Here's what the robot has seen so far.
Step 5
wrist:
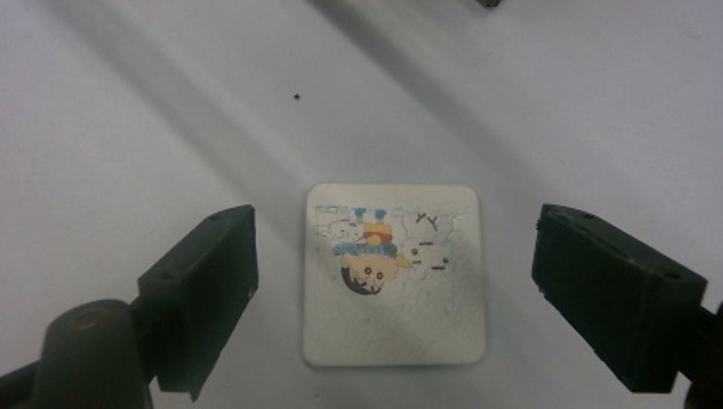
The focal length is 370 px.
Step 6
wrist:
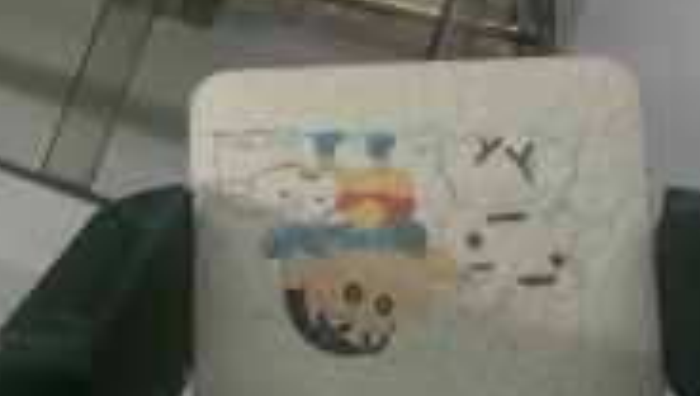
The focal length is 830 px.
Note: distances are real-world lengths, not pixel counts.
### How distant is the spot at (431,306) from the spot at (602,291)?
It's about 0.7 inches.

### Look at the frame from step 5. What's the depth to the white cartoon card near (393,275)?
The depth is 4.8 inches.

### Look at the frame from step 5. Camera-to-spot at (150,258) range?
Its depth is about 4.8 inches.

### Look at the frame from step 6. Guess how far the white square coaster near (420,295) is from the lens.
3.4 inches or so.

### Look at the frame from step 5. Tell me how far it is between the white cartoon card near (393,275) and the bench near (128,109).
Around 4.3 inches.

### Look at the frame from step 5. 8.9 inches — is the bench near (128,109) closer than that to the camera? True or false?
true

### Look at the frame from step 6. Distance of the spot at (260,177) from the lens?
About 3.4 inches.

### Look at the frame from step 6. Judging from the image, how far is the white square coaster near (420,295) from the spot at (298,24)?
I'd say 7.2 inches.

